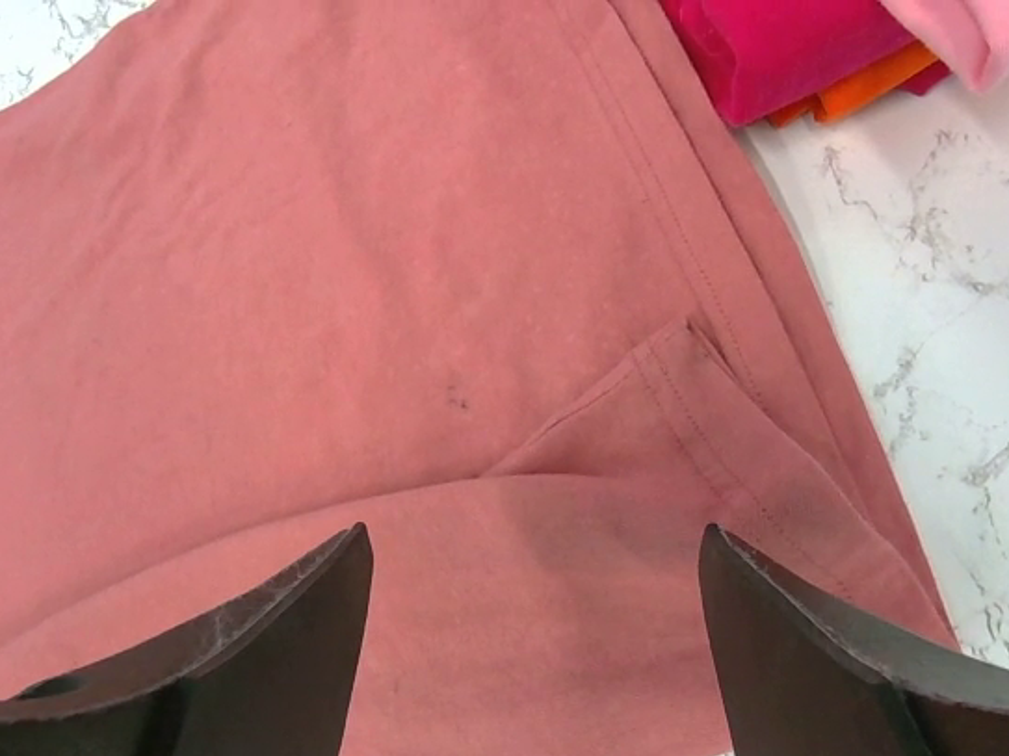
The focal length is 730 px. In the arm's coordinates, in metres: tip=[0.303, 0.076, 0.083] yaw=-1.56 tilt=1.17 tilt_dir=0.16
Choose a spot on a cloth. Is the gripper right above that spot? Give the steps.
Cloth: at (441, 273)
Going straight down, the gripper lands at: (613, 579)
Gap right in the image ≈ -0.058 m
Gap up in the image ≈ 0.108 m
Image right, in the arm's axes = (cos(yaw), sin(yaw)) = (cos(-1.56), sin(-1.56)) = (0.011, -1.000)
Image up, in the arm's axes = (-sin(yaw), cos(yaw)) = (1.000, 0.011)
Move = gap right · image right + gap up · image up = -0.058 · (0.011, -1.000) + 0.108 · (1.000, 0.011) = (0.107, 0.059) m
Target = tip + move = (0.303, 0.076) + (0.107, 0.059) = (0.410, 0.135) m
Length of the move = √(0.107² + 0.059²) = 0.122 m
Lined up (within 0.02 m)? 0.122 ≥ 0.02, so no
